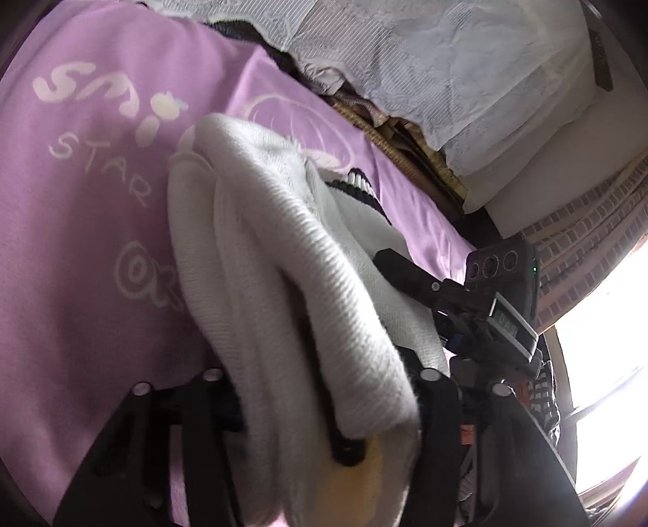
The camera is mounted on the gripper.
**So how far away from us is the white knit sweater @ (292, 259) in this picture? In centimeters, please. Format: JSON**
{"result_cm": 7.9}

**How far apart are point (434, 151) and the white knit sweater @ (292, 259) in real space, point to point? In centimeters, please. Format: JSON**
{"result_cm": 70.5}

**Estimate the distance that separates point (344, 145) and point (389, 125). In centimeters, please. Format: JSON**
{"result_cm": 34.9}

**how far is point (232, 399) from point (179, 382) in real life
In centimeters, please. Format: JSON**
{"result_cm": 3.2}

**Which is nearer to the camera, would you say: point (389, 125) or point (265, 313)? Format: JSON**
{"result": "point (265, 313)"}

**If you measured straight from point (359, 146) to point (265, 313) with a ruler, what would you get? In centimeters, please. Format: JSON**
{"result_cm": 34.6}

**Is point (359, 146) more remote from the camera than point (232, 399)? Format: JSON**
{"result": true}

